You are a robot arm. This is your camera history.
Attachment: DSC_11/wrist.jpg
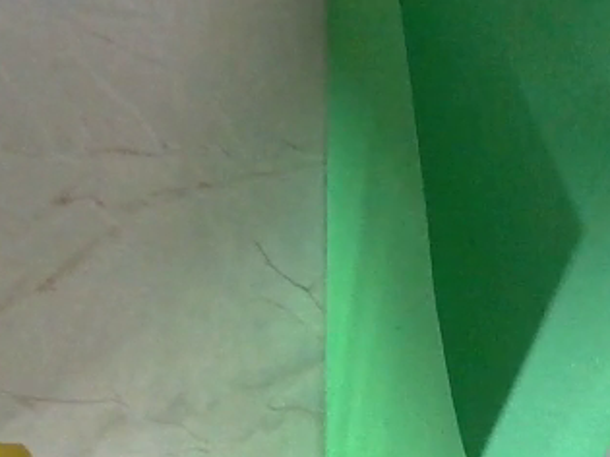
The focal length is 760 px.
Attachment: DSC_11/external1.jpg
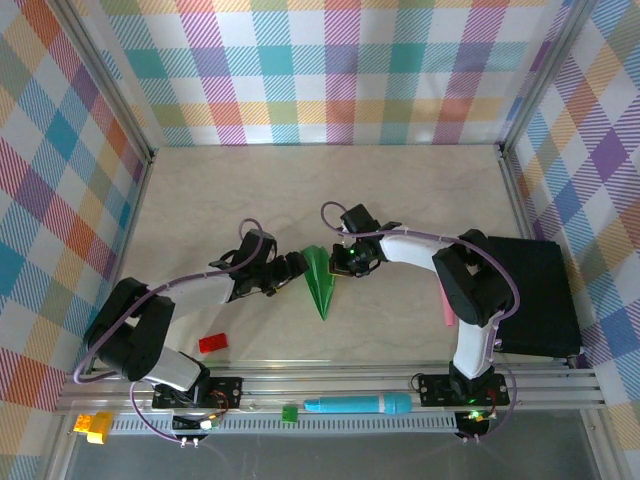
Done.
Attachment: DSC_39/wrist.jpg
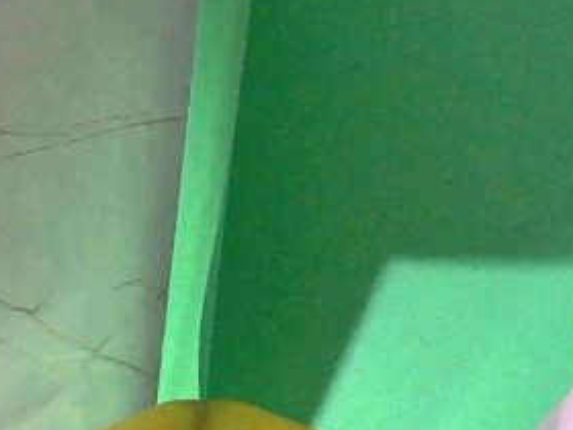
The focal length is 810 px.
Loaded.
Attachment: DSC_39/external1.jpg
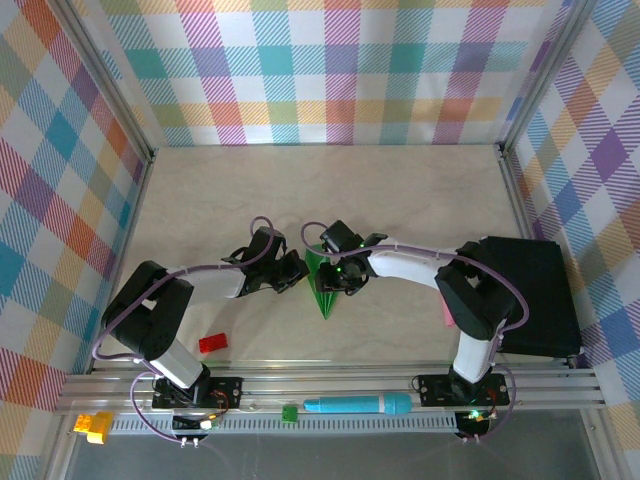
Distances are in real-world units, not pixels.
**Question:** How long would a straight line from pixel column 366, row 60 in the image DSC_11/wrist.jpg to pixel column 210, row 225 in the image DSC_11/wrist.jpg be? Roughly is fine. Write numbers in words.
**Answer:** Four centimetres.

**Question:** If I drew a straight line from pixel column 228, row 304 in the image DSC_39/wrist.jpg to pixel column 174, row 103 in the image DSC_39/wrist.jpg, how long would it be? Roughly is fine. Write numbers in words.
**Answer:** Three centimetres.

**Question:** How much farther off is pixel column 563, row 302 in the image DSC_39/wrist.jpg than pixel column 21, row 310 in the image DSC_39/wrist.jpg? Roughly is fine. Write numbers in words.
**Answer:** Two centimetres.

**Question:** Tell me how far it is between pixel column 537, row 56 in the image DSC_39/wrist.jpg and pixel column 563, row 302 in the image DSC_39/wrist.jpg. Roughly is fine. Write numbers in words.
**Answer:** Four centimetres.

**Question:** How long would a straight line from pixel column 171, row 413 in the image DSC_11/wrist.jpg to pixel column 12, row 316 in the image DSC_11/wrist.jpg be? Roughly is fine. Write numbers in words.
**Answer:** Three centimetres.

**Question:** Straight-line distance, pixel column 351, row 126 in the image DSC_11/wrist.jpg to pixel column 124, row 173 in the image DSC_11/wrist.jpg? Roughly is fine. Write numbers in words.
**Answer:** Four centimetres.

